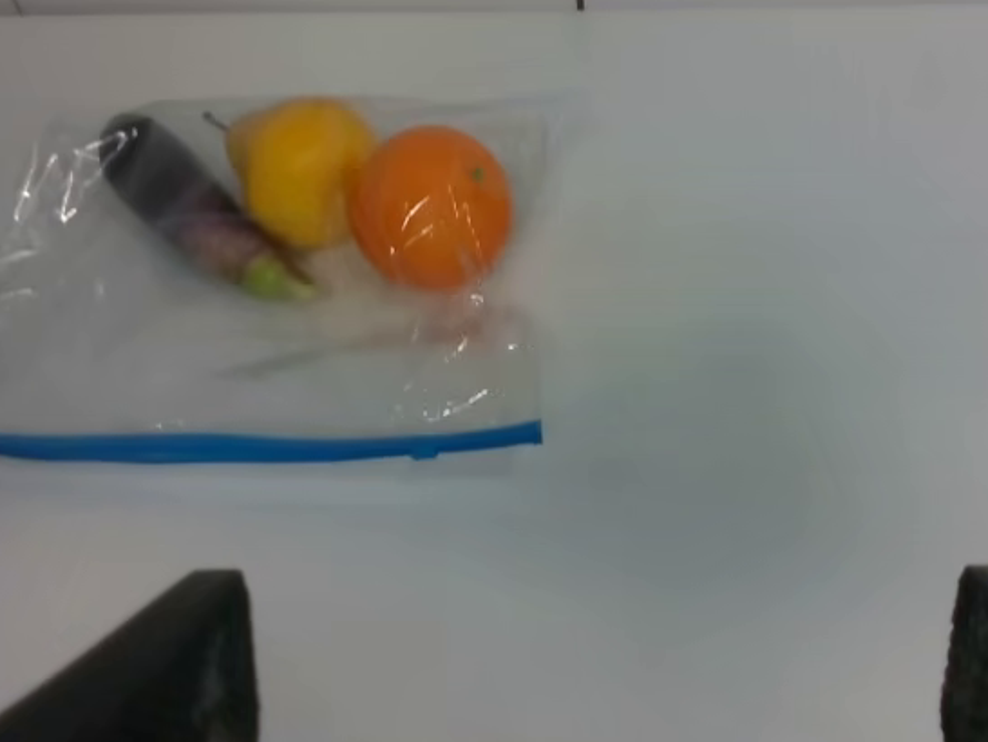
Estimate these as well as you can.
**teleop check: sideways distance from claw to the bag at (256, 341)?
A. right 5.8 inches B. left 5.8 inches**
B

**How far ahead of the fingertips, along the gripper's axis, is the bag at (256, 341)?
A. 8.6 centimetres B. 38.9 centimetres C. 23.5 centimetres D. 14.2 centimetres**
B

